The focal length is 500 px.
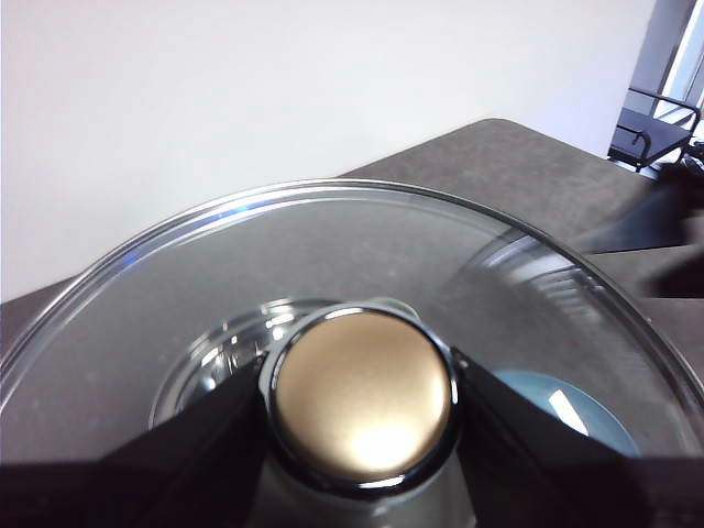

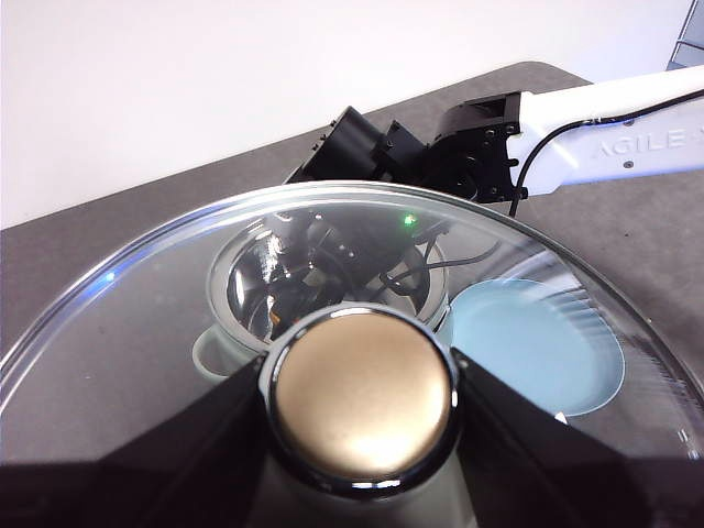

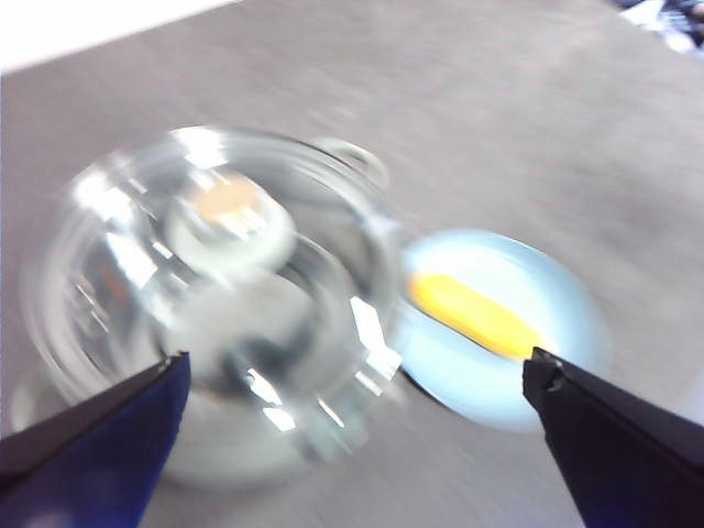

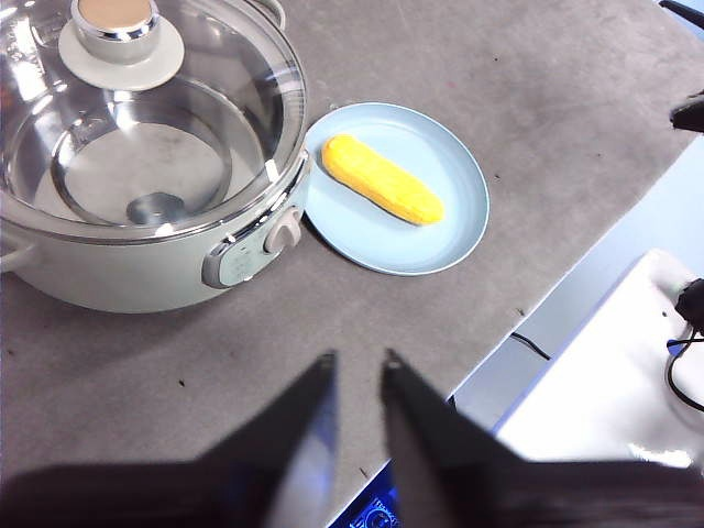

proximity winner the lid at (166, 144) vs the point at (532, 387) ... The lid at (166, 144).
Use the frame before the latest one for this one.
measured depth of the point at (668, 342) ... 50 cm.
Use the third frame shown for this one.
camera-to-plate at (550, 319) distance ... 49 cm.
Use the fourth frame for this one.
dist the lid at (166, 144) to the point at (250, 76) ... 10 cm.
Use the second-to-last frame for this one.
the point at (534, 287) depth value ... 50 cm.
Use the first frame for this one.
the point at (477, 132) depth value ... 111 cm.
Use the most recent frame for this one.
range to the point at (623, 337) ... 58 cm.
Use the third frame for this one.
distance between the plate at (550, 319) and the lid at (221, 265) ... 33 cm.
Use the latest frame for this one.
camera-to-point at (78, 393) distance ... 37 cm.
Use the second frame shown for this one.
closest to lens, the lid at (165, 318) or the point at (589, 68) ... The lid at (165, 318).
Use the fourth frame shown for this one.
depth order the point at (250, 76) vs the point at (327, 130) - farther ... The point at (327, 130).
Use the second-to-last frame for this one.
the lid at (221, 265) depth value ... 30 cm.
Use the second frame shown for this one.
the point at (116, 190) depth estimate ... 83 cm.
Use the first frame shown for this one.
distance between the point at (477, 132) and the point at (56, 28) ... 81 cm.
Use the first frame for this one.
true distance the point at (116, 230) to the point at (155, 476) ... 77 cm.
